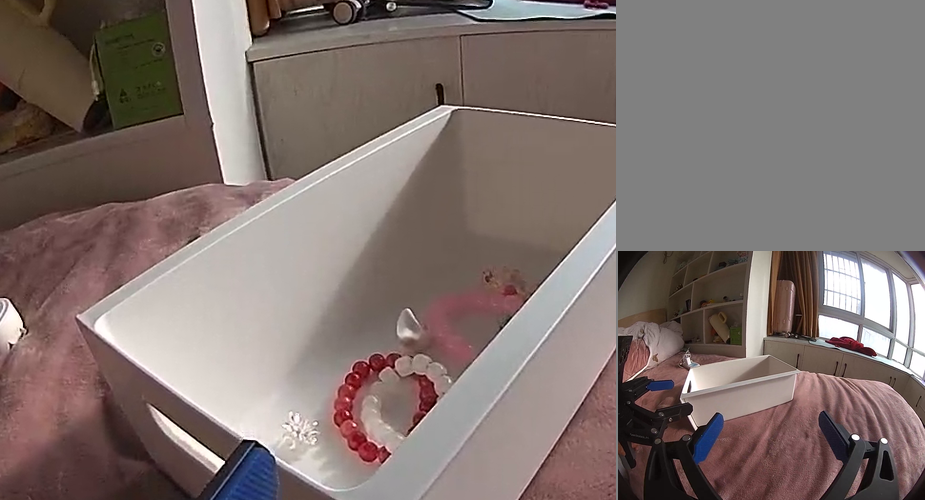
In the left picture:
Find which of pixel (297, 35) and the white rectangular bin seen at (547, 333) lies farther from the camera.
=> pixel (297, 35)
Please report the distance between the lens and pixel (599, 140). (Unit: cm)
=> roughly 32.7 centimetres
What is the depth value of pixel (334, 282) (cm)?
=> roughly 34.8 centimetres
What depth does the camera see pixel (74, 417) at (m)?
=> roughly 0.333 metres
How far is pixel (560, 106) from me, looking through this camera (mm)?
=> roughly 970 millimetres
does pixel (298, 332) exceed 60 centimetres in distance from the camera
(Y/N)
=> N
